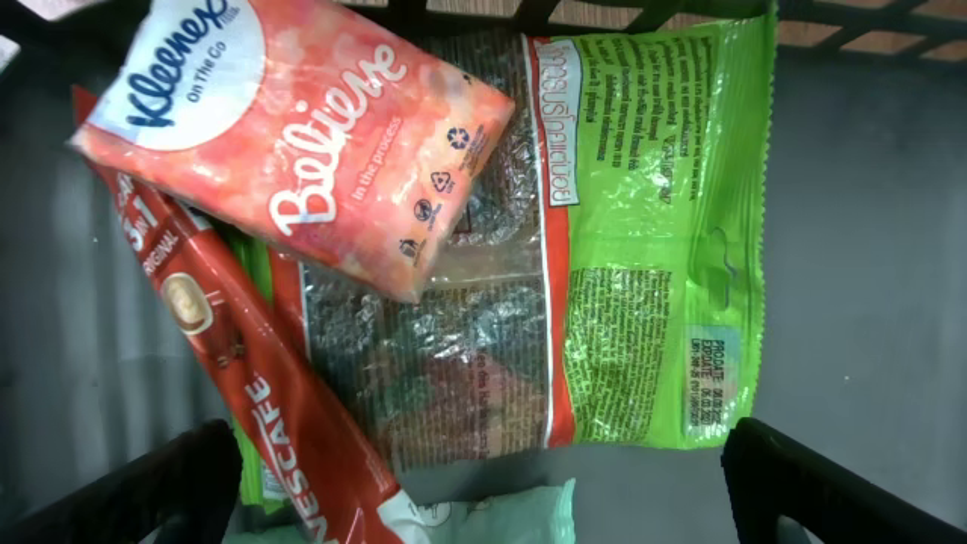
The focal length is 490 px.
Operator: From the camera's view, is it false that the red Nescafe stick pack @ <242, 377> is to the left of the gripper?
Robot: No
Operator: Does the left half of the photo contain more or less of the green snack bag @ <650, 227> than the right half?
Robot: Less
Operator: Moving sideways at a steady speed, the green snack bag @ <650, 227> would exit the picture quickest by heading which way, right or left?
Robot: Right
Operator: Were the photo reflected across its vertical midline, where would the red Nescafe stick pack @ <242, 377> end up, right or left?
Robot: Right
